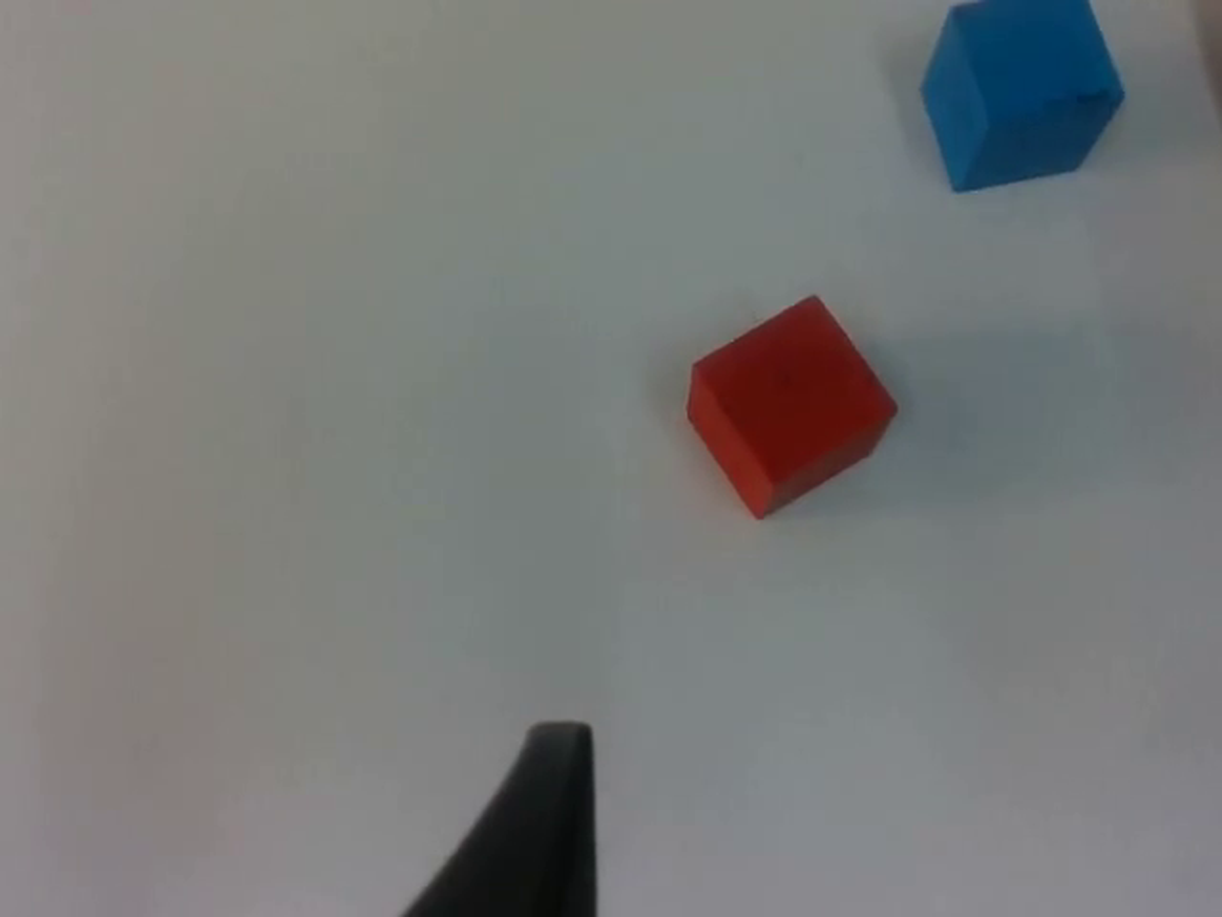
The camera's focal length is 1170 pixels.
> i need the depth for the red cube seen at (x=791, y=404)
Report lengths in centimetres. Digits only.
38.3
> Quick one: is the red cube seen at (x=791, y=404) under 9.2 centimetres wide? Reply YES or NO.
YES
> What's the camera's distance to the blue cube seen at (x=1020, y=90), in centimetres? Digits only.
41.6
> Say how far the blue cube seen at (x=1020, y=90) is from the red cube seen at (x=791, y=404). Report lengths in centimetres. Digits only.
14.5
